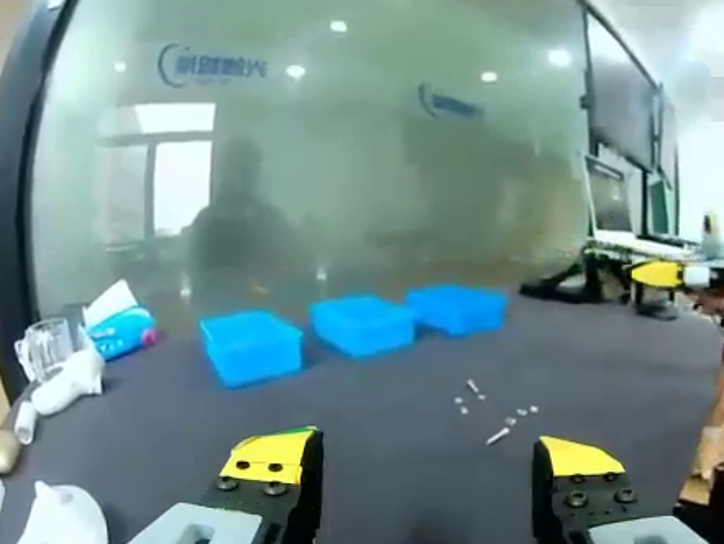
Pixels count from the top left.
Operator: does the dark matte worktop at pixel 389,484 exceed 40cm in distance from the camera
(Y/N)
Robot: N
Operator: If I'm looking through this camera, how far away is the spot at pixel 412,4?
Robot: About 76cm
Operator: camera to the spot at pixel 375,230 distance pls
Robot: About 81cm
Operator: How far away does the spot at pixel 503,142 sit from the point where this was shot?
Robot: About 97cm
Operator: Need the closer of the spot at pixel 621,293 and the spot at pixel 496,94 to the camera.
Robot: The spot at pixel 621,293
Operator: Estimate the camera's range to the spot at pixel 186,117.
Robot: About 58cm
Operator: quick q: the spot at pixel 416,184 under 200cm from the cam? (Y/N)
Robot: Y
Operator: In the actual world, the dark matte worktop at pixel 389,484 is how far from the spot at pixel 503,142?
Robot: About 102cm
